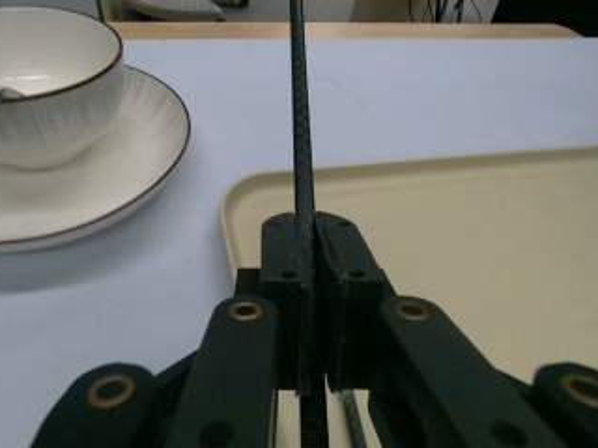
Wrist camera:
depth at pixel column 152, row 247 (cm) = 22.0
camera depth of the beige tray at column 473, row 187 (cm) = 29.8
camera depth of pixel column 142, row 269 (cm) = 20.9
